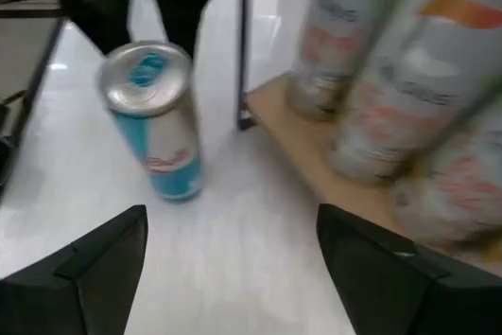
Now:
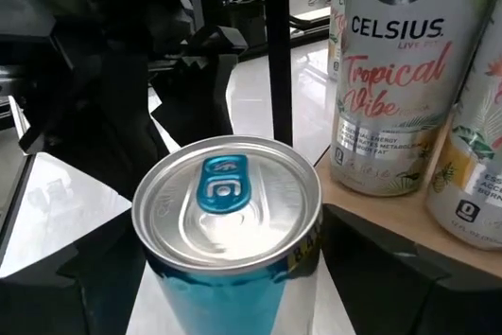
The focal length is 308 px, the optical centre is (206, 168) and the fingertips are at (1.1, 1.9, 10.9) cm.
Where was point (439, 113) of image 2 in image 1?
[349, 74]
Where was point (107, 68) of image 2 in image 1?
out of view
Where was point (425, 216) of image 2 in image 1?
[324, 141]
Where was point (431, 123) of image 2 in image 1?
[342, 79]
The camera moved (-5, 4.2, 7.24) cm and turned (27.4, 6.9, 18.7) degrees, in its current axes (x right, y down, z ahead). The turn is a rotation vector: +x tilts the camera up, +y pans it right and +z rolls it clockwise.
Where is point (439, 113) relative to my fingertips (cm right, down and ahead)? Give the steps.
Same point in image 1: (349, 74)
Lens distortion: small
Corrected for the turn = (349, 74) rotated by (-27.4, -6.9, -18.7) degrees = (289, 192)
Shift in x = 289 − 439 = -150 px
Pixels from centre = 289 − 206 = 83 px
Depth = (focal length × move right − pixels from centre × move ahead) ÷ shift = (308 × (-5) − 83 × 7.24) ÷ (-150) = (-1540 − 600.92) ÷ (-150) = -2140.92 ÷ (-150) = 14.3 cm
Right of the camera ≈ 11.0 cm
Down from the camera ≈ -2.6 cm
From the fingertips = (right, down, depth) − fingertips = (11.0, -2.6, 14.3) − (1.1, 1.9, 10.9) = (9.9, -4.5, 3.4) cm
Would closing now pinch that exact spot? no
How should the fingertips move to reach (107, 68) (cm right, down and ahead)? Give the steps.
Same point in image 1: out of view, so can't triangulate
Depth ≈ 10.9 cm
Right of the camera = (x − centre x) × depth ÷ focal length = (107 − 206) × 10.9 ÷ 308 = -3.5 cm
Down from the camera = (y − centre y) × depth ÷ focal length = (68 − 168) × 10.9 ÷ 308 = -3.5 cm
From the fingertips = (right, down, depth) − fingertips = (-3.5, -3.5, 10.9) − (1.1, 1.9, 10.9) = (-4.6, -5.4, 0.0) cm
Would closing now pinch that exact spot? no
